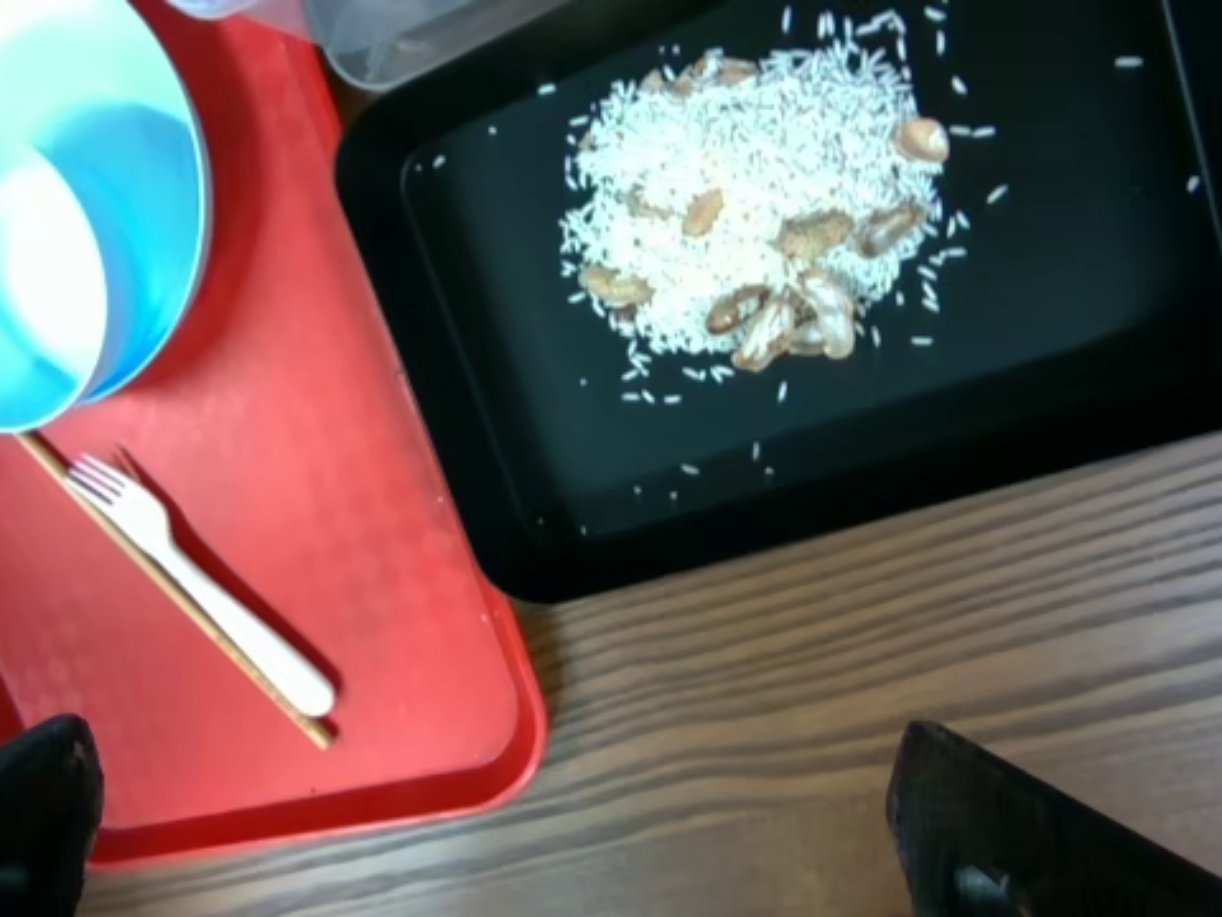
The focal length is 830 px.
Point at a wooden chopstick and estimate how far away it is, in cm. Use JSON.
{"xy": [311, 727], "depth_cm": 37.8}
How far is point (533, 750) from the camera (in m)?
0.342
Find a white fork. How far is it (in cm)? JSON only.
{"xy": [98, 482], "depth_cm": 37.8}
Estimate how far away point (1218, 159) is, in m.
0.249
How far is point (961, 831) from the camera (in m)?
0.081
